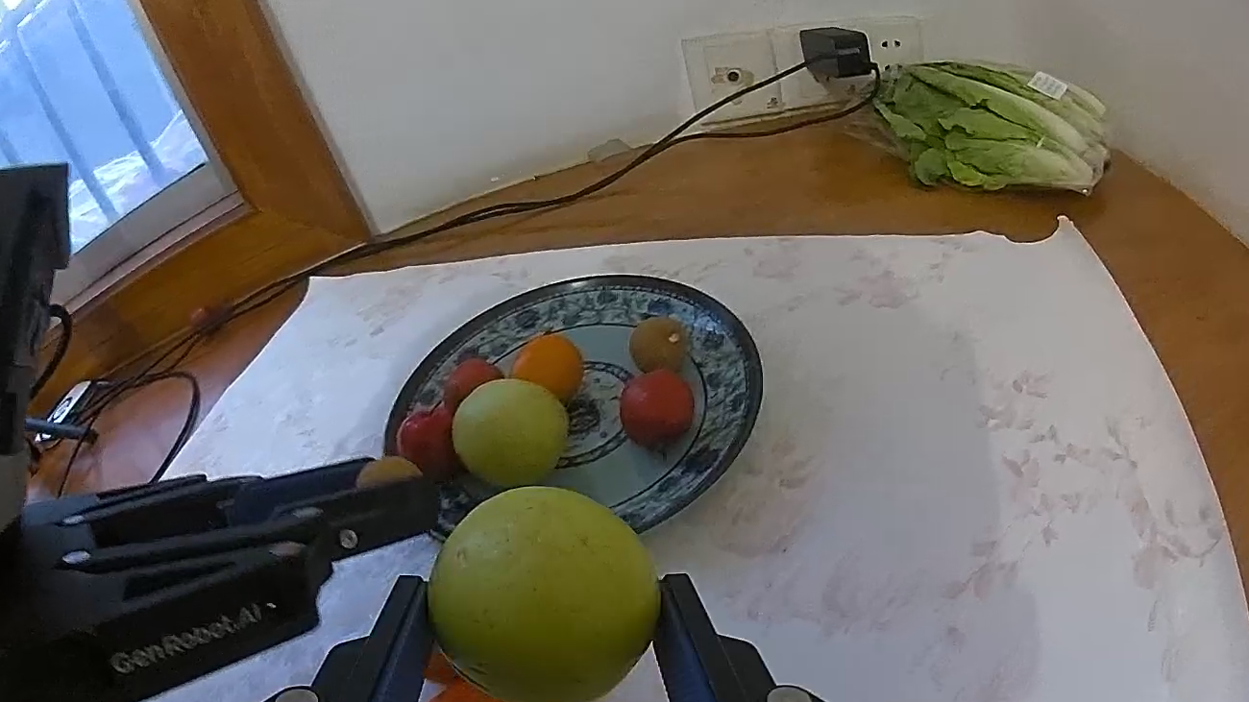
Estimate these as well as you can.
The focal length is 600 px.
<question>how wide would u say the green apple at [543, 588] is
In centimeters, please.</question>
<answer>Best guess: 4.3 centimeters.</answer>
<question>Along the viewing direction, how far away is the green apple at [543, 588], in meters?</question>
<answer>Around 0.100 meters.</answer>
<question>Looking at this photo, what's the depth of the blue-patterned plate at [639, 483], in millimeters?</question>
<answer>About 236 millimeters from the camera.</answer>
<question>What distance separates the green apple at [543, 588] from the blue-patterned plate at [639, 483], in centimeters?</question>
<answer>About 14.1 centimeters apart.</answer>
